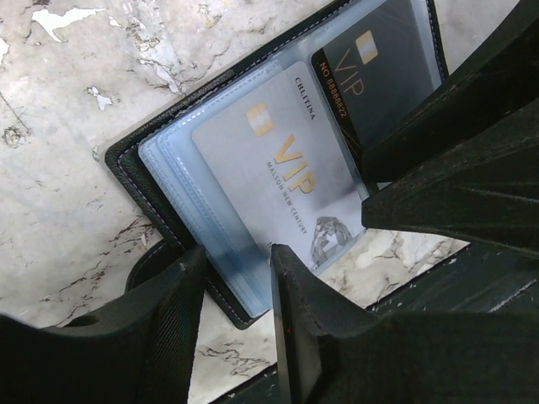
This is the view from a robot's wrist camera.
What is the projected distance from the fingertips to the black VIP credit card along the approach direction? A rough figure will do.
Answer: 65 mm from the fingertips.
How far left/right must the TCP travel to sit in line with the black VIP credit card? A rough figure will do.
Answer: 57 mm to the right or so.
Am I, at my fingertips, closer than 20 mm to the black wallet?
Answer: No
